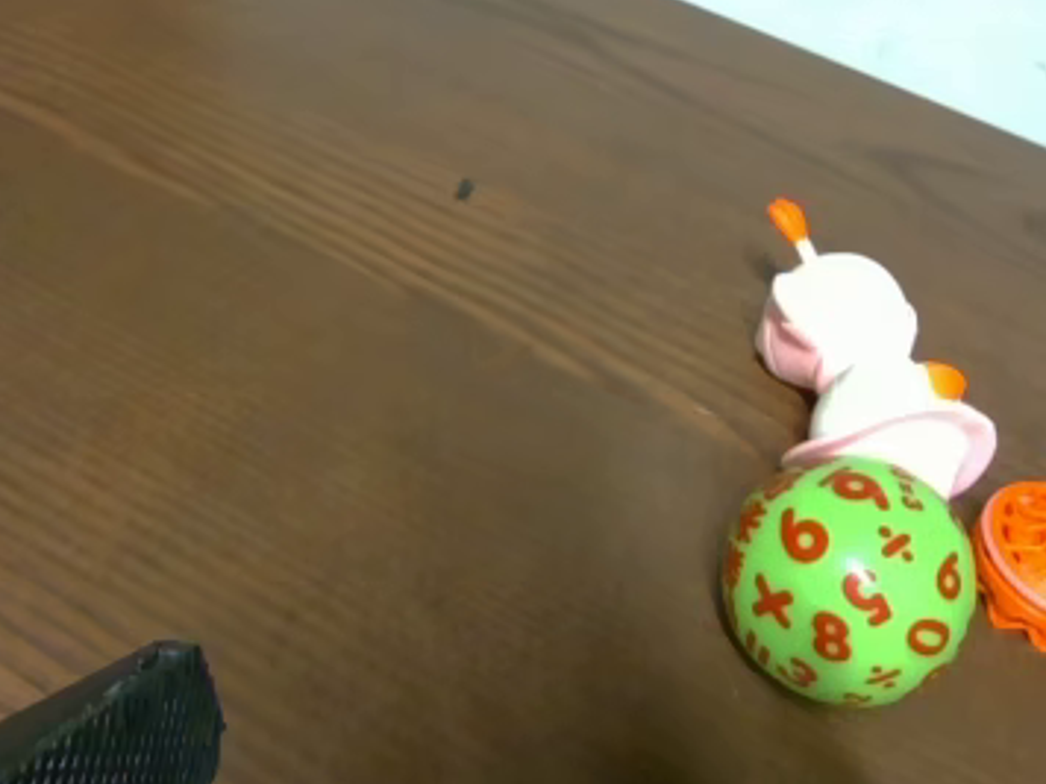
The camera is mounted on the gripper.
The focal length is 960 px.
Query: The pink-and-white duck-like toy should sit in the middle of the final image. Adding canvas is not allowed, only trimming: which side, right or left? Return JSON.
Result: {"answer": "left"}
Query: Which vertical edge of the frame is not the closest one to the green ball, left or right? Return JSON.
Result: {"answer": "left"}
